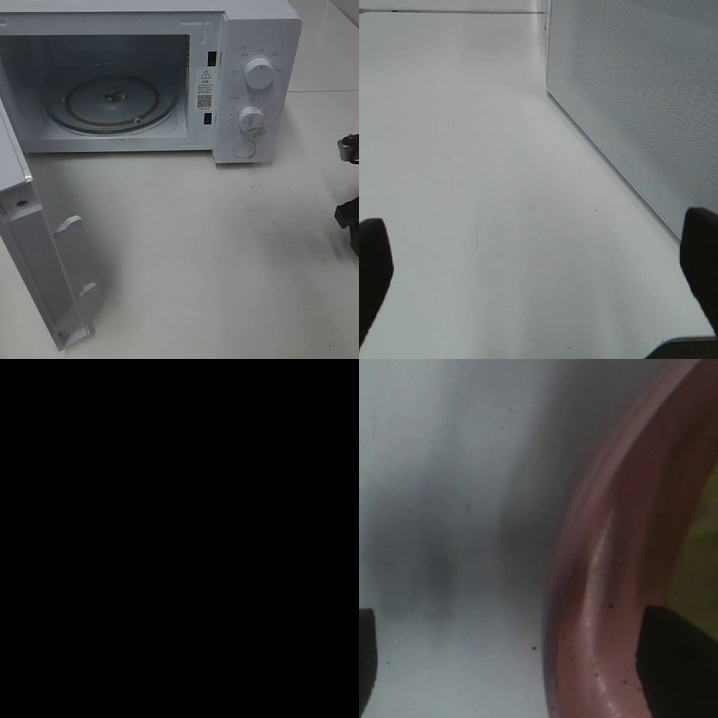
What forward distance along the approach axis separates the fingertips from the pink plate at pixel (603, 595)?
1.5 centimetres.
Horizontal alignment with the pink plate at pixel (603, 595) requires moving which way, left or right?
Right.
